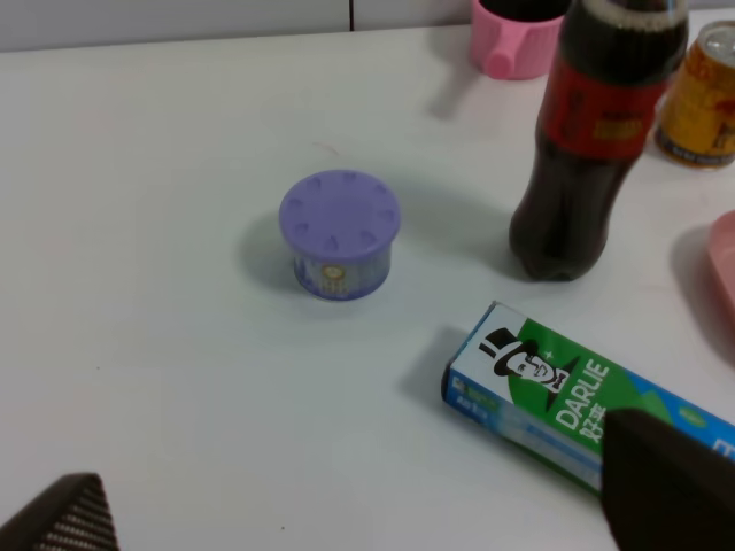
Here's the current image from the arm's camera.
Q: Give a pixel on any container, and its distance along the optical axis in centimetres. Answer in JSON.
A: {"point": [339, 234], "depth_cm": 42.7}
